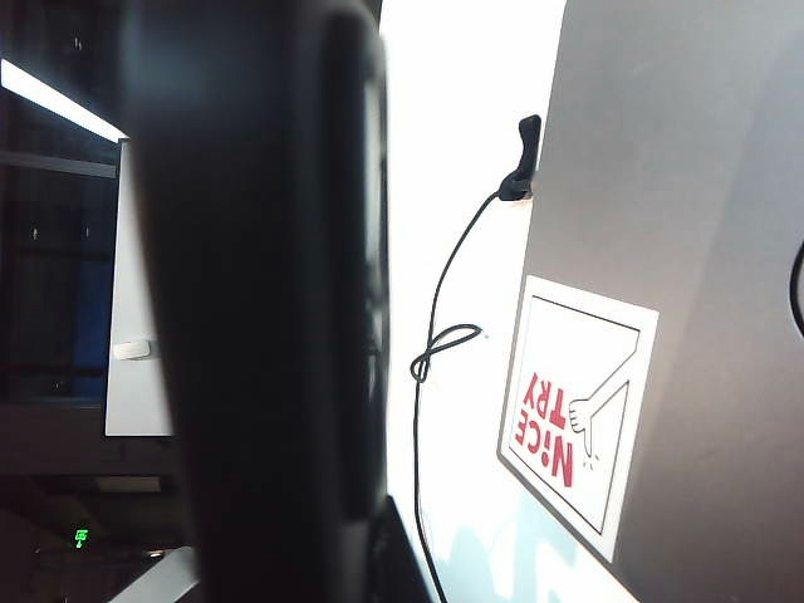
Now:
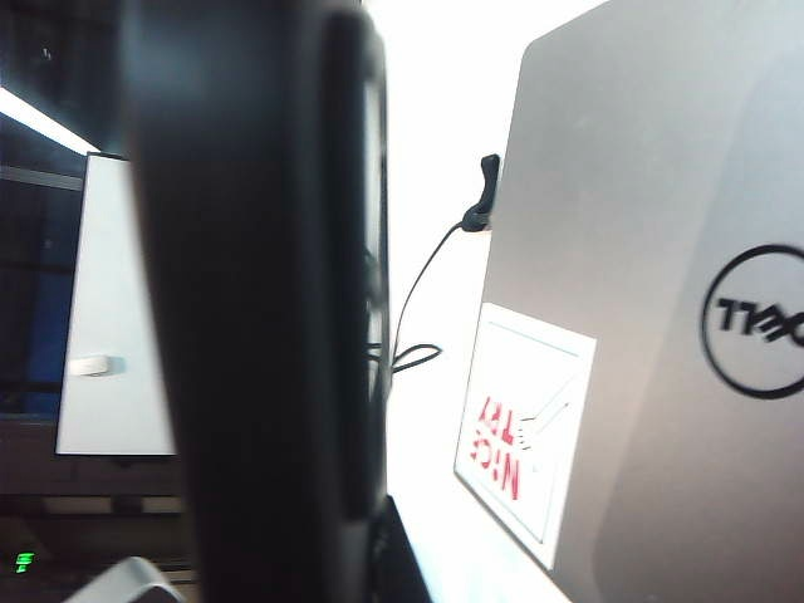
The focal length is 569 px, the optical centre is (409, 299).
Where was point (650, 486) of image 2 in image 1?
[728, 475]
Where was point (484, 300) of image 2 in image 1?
[526, 273]
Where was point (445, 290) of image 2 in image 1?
[483, 264]
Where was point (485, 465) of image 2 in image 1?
[533, 449]
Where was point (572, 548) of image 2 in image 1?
[635, 540]
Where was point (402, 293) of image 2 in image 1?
[435, 271]
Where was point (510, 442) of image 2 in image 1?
[561, 425]
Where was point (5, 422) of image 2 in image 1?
[55, 406]
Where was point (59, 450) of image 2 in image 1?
[108, 432]
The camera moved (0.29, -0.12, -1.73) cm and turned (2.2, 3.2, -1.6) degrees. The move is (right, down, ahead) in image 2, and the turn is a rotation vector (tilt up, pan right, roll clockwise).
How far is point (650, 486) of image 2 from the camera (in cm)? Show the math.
In image 1: (728, 475)
Lens distortion: small
Corrected for the turn = (728, 475) rotated by (-2.2, -3.2, 1.6) degrees = (686, 502)
Disparity in x = 686 − 650 = 36 px
Pixels from centre = 686 − 409 = 277 px
Depth = (focal length × move right − pixels from centre × move ahead) ÷ disparity = (569 × 0.29 − 277 × (-1.73)) ÷ 36 = (165.01 − (-479.21)) ÷ 36 = 644.22 ÷ 36 = 17.9 cm
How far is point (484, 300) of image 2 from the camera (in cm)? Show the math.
In image 1: (526, 273)
Lens distortion: small
Corrected for the turn = (526, 273) rotated by (-2.2, -3.2, 1.6) degrees = (493, 298)
Disparity in x = 493 − 484 = 9 px, too small to triangulate
Estimated depth ≈ 29.7 cm
